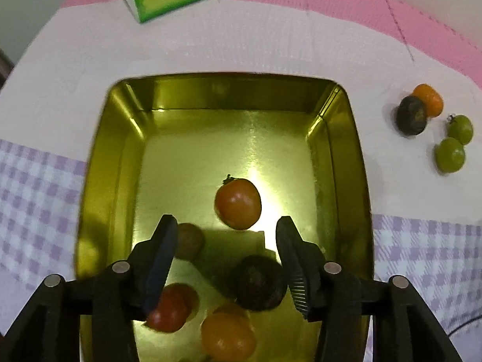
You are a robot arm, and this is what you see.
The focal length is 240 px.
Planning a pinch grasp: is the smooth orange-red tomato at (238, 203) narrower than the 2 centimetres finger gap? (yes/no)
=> No
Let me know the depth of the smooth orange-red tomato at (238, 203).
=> About 14.7 centimetres
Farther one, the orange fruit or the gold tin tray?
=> The gold tin tray
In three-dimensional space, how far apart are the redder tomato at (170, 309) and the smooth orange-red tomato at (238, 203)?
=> About 8.1 centimetres
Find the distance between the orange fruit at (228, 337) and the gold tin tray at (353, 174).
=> About 13.1 centimetres
